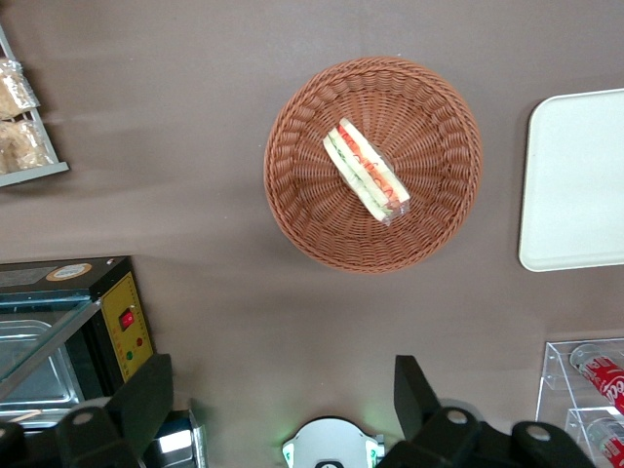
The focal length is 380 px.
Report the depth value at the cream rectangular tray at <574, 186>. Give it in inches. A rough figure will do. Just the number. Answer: 22
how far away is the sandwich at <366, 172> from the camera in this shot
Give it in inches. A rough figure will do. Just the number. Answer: 19
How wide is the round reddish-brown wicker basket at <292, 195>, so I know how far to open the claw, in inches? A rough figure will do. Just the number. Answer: 11
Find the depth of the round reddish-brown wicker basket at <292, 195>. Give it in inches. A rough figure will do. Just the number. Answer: 22
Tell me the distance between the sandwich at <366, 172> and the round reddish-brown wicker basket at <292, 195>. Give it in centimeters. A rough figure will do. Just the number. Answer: 13
